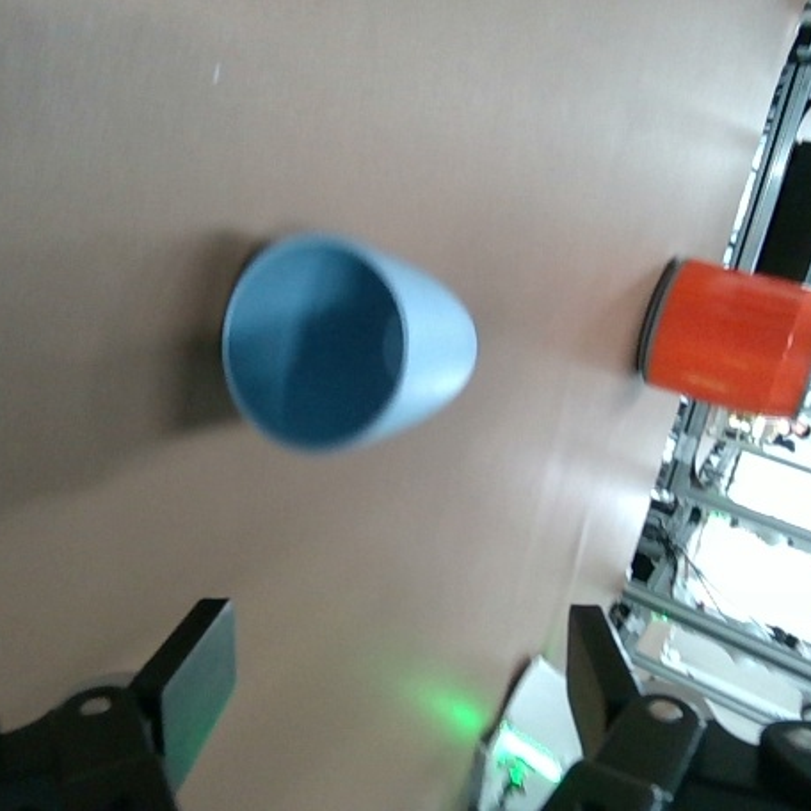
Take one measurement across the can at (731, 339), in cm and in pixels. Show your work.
Real size ≈ 16.7 cm
Edges: (713, 404), (751, 274)
Size in pixels = √((751 - 713)² + (404 - 274)²) = 135 px
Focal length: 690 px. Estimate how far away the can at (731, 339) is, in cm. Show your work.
Depth = focal length · real size / size in pixels = 690 · 16.7 / 135 = 85.4 cm
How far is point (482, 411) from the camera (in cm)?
50.3
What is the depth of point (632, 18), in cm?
52.1
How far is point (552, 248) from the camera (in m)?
0.522
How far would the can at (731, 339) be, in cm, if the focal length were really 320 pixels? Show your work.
Depth = focal length · real size / size in pixels = 320 · 16.7 / 135 = 39.6 cm
